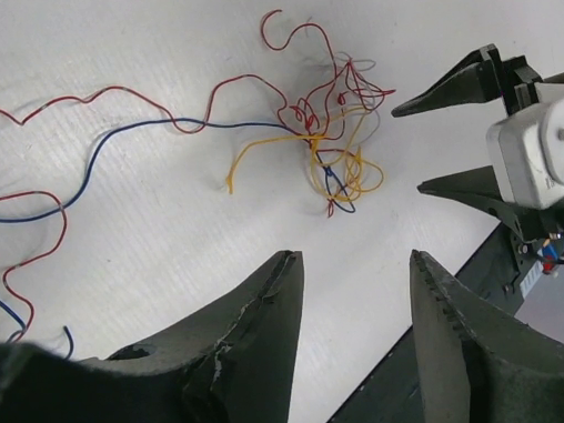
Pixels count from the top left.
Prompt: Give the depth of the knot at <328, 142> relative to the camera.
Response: 39.5 cm.

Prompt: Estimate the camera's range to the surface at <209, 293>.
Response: 35.3 cm.

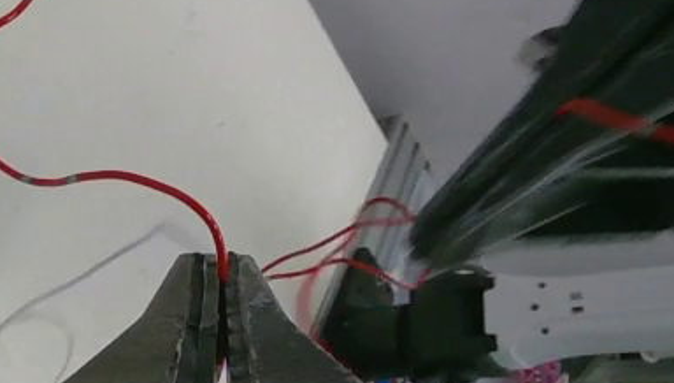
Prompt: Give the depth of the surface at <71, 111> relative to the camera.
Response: 45.8 cm.

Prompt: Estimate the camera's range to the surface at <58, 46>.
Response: 45.8 cm.

